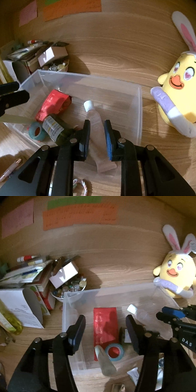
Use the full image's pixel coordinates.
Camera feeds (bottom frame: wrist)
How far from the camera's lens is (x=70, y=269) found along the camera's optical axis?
21.3cm

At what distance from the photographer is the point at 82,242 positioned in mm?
235

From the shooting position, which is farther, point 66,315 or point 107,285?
point 107,285

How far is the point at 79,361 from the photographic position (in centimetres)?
13.8

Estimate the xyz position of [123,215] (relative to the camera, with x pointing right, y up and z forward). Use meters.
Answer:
(0.067, 0.227, 0.189)

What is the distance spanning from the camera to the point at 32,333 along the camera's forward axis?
0.640 feet

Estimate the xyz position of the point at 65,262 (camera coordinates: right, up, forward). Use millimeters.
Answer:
(-82, 79, 212)

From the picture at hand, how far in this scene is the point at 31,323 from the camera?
0.660ft

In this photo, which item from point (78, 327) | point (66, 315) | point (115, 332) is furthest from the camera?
point (115, 332)

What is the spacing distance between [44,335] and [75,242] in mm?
267

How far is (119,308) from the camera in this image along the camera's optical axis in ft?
0.85

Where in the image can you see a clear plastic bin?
[106,292]

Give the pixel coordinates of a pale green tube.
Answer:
(104, 360)

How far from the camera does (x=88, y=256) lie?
0.879 feet

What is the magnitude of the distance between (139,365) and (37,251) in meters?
0.40

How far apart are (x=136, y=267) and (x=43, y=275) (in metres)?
0.31

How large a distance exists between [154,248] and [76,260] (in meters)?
0.28

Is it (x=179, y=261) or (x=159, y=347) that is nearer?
(x=159, y=347)

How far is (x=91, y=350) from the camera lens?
17.7 cm
